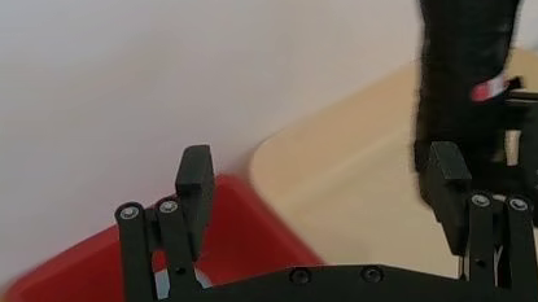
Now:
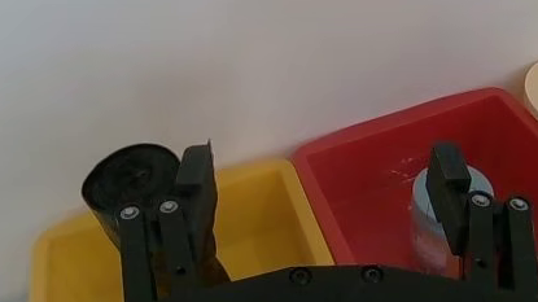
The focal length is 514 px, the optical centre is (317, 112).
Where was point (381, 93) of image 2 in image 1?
[100, 206]
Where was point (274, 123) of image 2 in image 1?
out of view
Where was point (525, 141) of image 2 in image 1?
[254, 225]
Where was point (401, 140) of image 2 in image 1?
hidden
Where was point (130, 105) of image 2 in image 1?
out of view
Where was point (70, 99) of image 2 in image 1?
out of view
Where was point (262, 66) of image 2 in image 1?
out of view
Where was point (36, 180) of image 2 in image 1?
out of view
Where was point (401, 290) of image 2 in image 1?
on the gripper
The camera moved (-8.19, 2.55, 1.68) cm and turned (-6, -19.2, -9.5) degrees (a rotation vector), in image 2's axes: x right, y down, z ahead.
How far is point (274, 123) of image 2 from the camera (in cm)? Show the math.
Match in image 1: out of view, so can't triangulate
Depth by eye ~ 37.5 cm
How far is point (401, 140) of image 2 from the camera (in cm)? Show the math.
Match in image 1: hidden, so can't triangulate
Depth by eye ~ 40.5 cm
